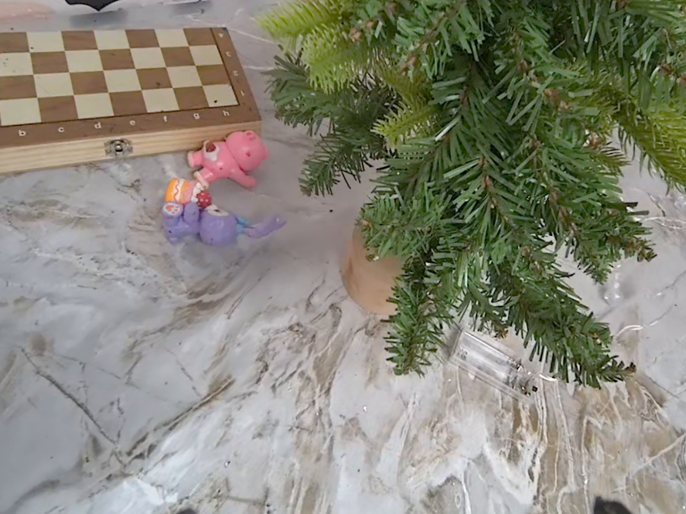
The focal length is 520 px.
The pink toy at column 233, row 157 and the board at column 89, row 93 are 12.4 cm apart.
The pink toy at column 233, row 157 is at a depth of 46.7 cm.
The real-world distance between the spot at pixel column 295, row 308 and the purple toy at column 209, row 226 is approximately 9.0 cm.
The board at column 89, row 93 lies at roughly 45.8 cm from the camera.
The estimated distance from the spot at pixel column 511, row 164 to the spot at pixel column 684, row 115 is 9.1 cm.
Relative to the camera, the spot at pixel column 22, row 319 is deeper than the spot at pixel column 511, row 164 by 14.4 cm.
